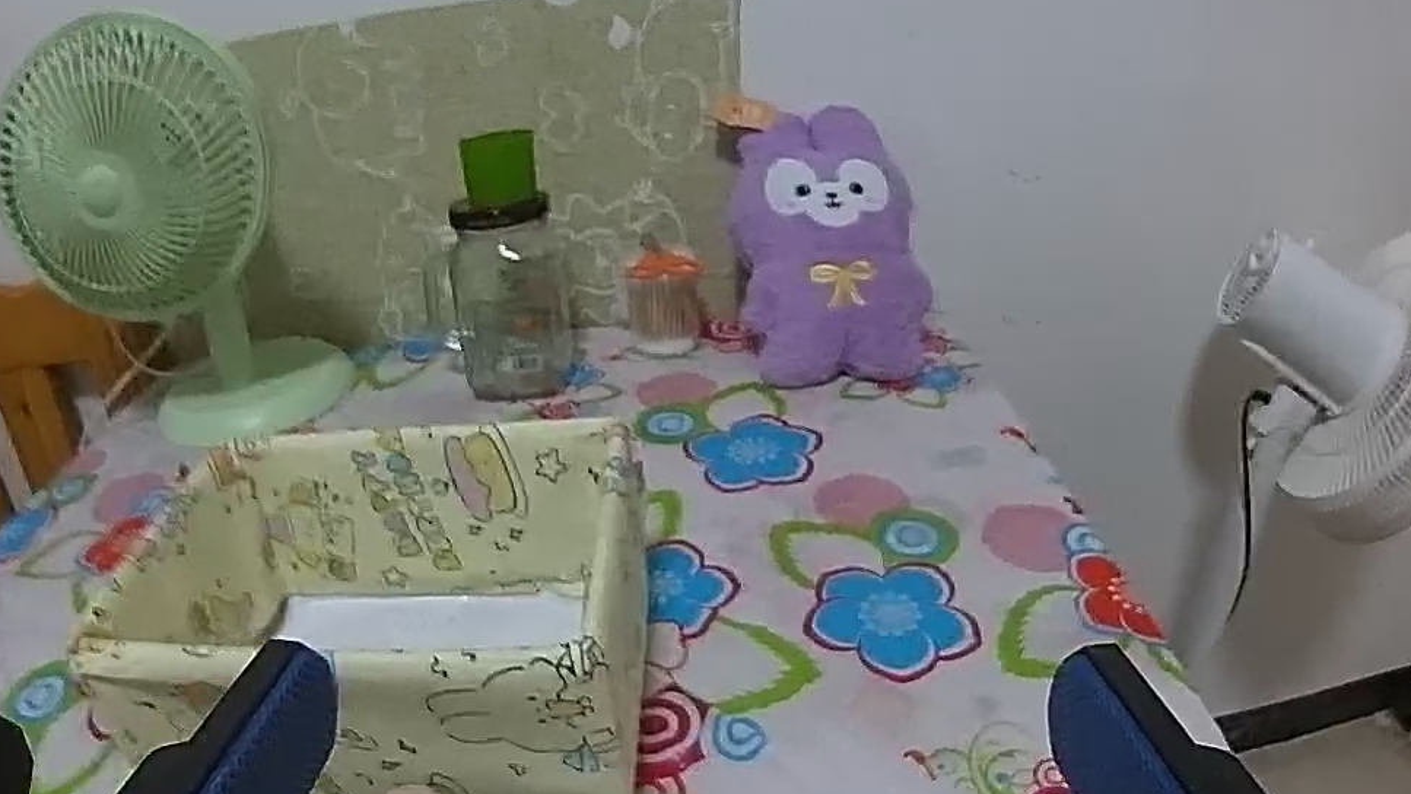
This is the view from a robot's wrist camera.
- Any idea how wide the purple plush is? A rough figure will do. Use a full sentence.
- To fit around the purple plush, the fingers should spread 12 cm.
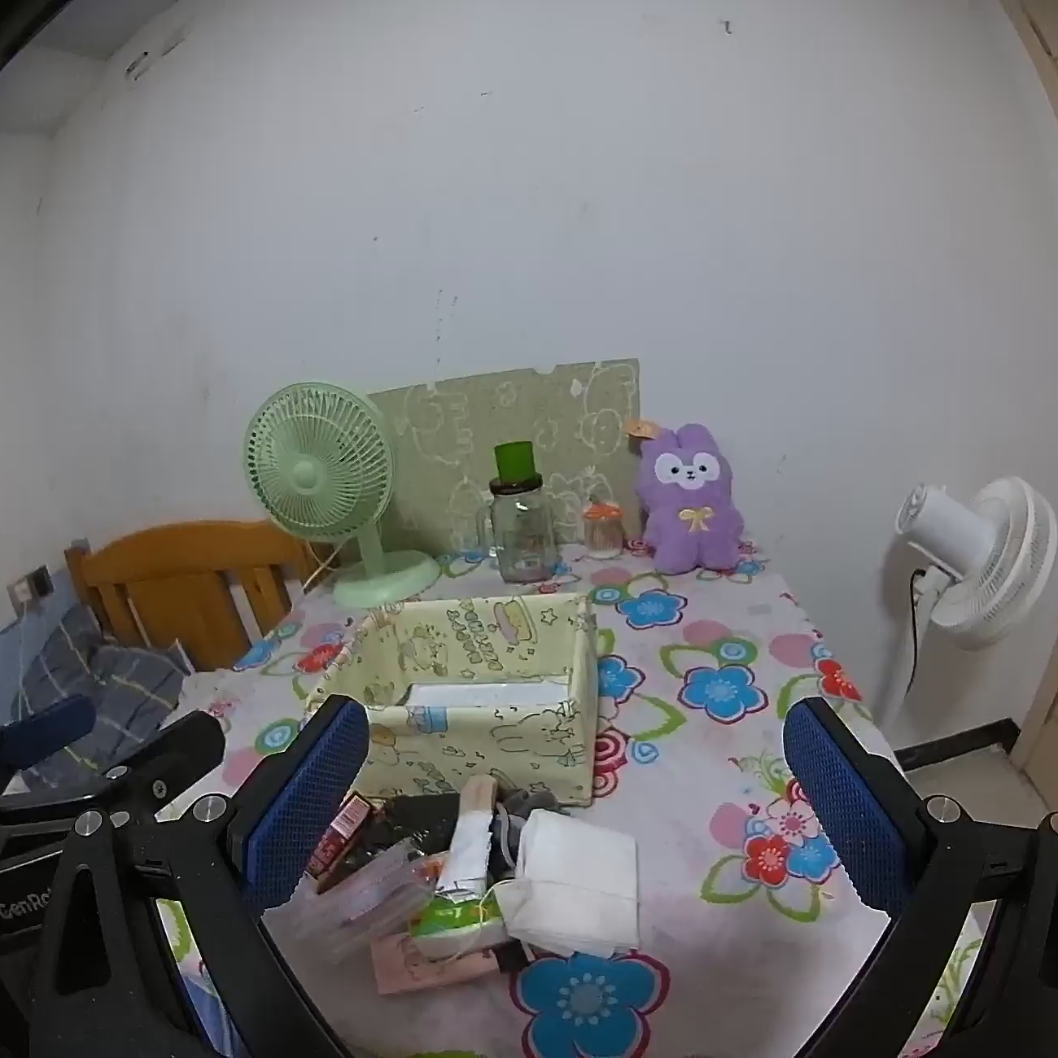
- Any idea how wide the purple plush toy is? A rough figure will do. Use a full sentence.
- To fit around the purple plush toy, the fingers should spread 12 cm.
